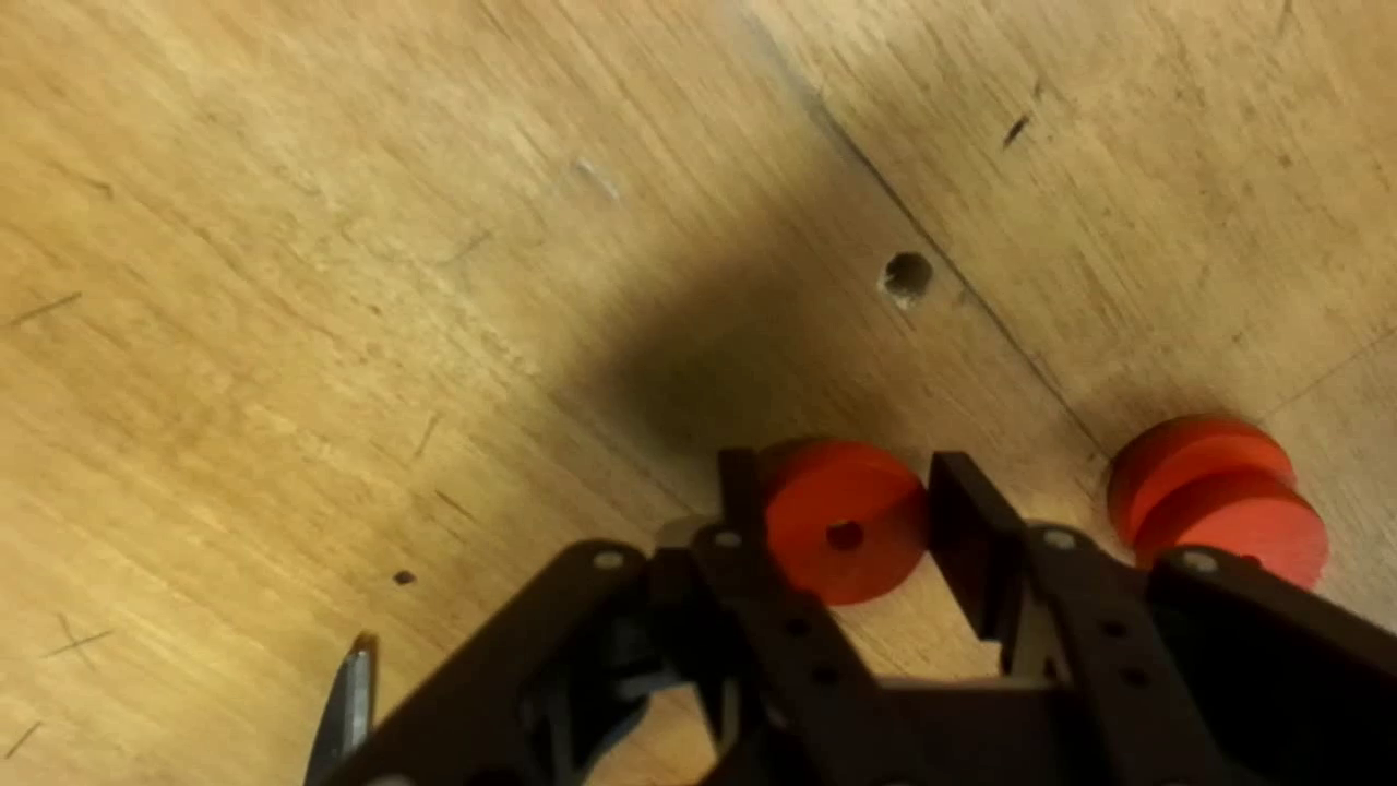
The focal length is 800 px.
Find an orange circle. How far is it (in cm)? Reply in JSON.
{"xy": [846, 503], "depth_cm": 16.0}
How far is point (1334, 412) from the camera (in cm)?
17.3
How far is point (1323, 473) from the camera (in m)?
0.181
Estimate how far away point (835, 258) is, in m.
0.160
